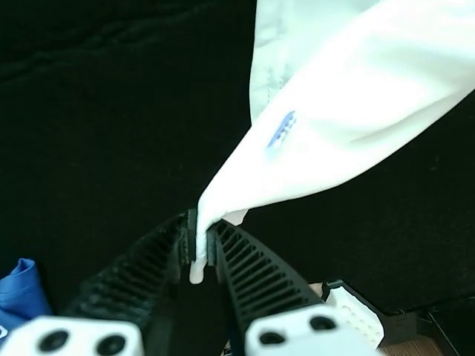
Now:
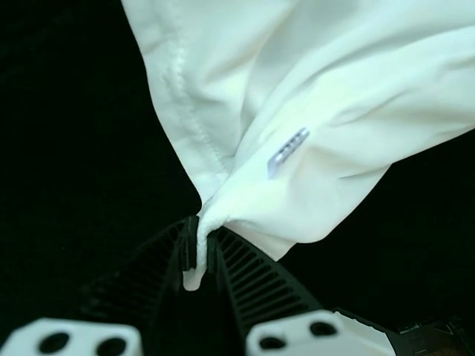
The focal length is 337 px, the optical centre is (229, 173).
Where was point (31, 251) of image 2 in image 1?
[116, 201]
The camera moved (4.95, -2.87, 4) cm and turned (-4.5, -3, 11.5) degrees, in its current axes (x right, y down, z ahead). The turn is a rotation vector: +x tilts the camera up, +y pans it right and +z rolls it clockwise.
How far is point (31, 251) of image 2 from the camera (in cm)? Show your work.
Match in image 1: (116, 201)
Lens distortion: small
Without the rotation = (116, 201) rotated by (4.5, 3, -11.5) degrees = (141, 194)
Parallax in x = 141 − 31 = 110 px
Pixels from centre = 141 − 229 = -88 px
Depth = (focal length × move right − pixels from centre × move ahead) / parallax = (337 × 4.95 − (-88) × 4) / 110 = (1668.15 − (-352)) / 110 = 2020.15 / 110 = 18.4 cm
